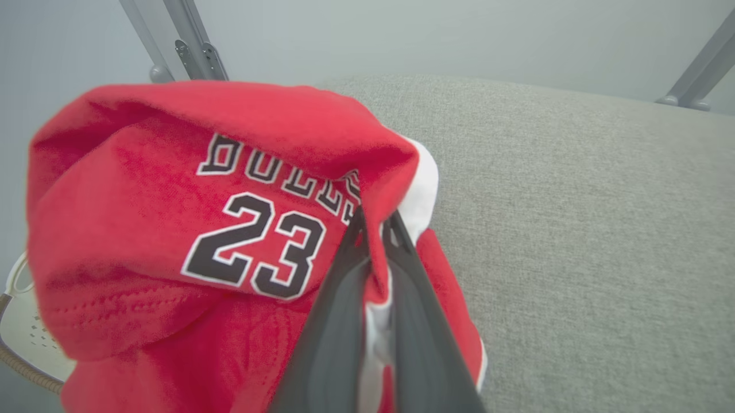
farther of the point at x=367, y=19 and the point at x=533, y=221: The point at x=367, y=19.
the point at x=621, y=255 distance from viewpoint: 14.5 cm.
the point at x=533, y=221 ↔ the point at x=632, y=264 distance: 5.2 cm.
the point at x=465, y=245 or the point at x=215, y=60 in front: The point at x=465, y=245.
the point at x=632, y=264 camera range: 14.2 cm.
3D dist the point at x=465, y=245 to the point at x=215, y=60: 77.1 cm.
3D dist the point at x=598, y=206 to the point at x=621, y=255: 3.4 cm.
